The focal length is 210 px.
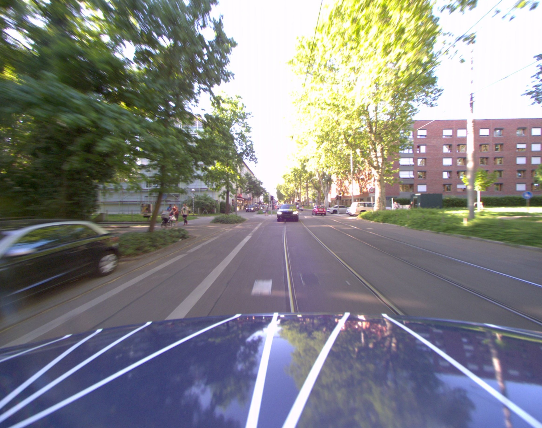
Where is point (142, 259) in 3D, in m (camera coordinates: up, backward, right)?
(-1.51, -7.28, -4.28)

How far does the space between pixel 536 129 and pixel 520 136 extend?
146 inches

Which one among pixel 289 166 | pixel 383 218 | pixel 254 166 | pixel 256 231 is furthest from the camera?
pixel 289 166

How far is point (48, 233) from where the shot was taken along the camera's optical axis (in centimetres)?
419

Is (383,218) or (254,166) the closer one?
(383,218)

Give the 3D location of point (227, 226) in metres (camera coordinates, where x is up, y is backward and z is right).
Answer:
(-1.01, -17.75, -3.52)

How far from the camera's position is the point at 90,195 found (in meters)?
11.5

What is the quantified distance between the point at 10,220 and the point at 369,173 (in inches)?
2173

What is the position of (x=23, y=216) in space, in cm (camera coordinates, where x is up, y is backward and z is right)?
(-10, -983, -1103)

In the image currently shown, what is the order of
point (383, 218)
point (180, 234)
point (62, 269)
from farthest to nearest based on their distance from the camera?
1. point (383, 218)
2. point (180, 234)
3. point (62, 269)

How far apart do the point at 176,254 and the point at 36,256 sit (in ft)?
14.1

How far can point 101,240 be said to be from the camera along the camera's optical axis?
17.4ft

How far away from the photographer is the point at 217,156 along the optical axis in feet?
37.5

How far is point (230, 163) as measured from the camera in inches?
914

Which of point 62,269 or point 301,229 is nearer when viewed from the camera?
point 62,269

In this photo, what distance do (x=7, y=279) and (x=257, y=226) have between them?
557 inches

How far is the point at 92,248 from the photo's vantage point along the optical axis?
16.0 ft

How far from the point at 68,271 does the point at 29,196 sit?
9264 mm

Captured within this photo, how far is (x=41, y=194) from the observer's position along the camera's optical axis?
33.8 ft

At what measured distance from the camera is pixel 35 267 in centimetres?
365

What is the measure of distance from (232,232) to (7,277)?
10.6 m

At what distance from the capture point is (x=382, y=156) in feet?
70.1

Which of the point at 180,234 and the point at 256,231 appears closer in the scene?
the point at 180,234
